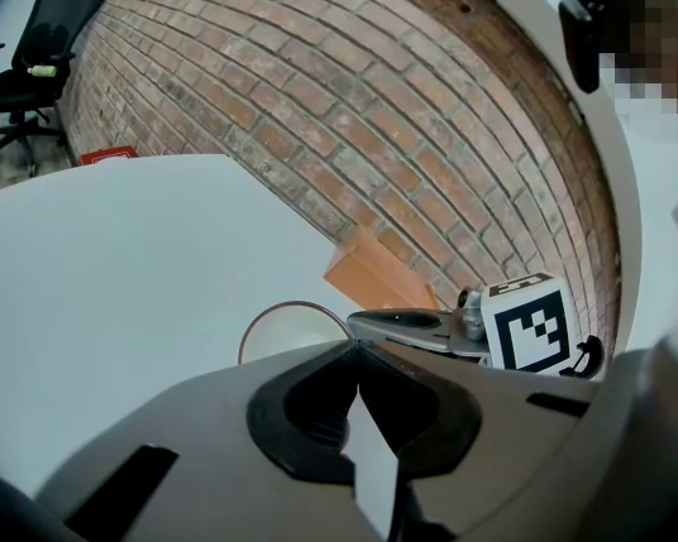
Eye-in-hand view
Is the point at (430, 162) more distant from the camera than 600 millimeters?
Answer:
No.
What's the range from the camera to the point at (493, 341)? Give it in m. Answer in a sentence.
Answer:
The point at (493, 341) appears at a camera distance of 0.095 meters.
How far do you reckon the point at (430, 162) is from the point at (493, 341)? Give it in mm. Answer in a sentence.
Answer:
Between the point at (430, 162) and the point at (493, 341), the distance is 352 millimeters.
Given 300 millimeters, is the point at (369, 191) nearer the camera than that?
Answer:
No.
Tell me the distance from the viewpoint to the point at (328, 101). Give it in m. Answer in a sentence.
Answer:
The distance between the lens and the point at (328, 101) is 0.288 meters.
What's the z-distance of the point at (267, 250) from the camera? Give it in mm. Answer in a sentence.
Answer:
Relative to the camera, the point at (267, 250) sits at a depth of 272 millimeters.
